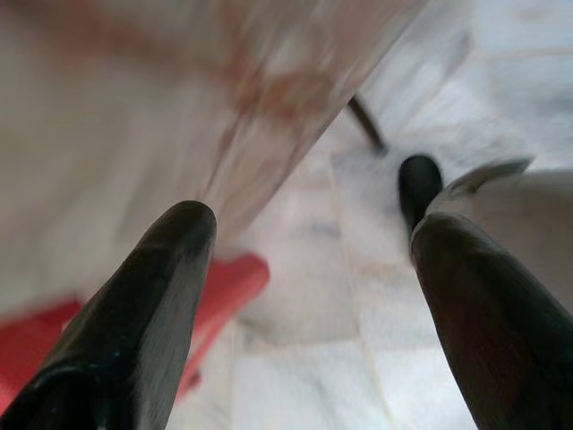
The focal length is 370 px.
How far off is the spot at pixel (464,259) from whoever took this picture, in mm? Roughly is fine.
Roughly 78 mm from the viewpoint.
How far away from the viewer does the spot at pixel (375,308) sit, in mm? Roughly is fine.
The depth is 639 mm.
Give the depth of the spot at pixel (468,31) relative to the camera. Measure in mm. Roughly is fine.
The depth is 563 mm.
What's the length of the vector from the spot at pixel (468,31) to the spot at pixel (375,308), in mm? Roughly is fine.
The distance is about 474 mm.
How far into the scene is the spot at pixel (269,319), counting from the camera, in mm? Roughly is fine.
Maybe 690 mm.
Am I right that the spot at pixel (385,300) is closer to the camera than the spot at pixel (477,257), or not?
No
